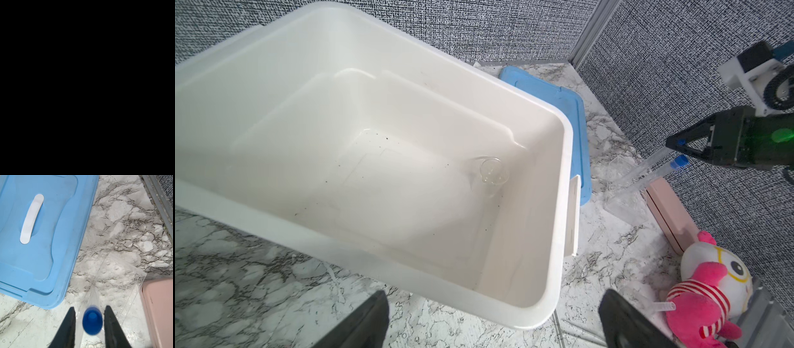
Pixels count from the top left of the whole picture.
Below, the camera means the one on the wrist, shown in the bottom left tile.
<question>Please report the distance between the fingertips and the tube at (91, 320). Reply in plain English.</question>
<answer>The straight-line distance between the gripper tips and the tube at (91, 320) is 0.012 m.</answer>
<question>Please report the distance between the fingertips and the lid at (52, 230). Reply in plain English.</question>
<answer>The straight-line distance between the gripper tips and the lid at (52, 230) is 0.199 m.</answer>
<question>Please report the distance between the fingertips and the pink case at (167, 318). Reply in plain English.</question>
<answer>The straight-line distance between the gripper tips and the pink case at (167, 318) is 0.180 m.</answer>
